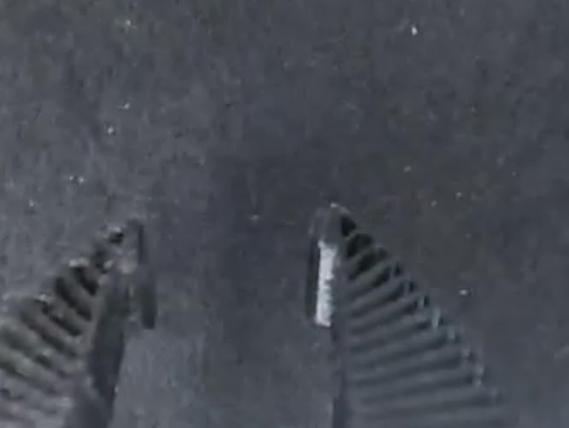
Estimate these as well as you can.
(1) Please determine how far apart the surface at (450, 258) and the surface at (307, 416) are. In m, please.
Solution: 0.039 meters
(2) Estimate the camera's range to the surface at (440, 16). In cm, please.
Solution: 13.7 centimeters
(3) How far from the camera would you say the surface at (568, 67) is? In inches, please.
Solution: 5.5 inches
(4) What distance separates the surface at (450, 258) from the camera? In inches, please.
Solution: 5.7 inches
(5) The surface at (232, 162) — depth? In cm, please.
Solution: 14.0 centimeters
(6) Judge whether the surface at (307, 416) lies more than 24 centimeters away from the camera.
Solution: No
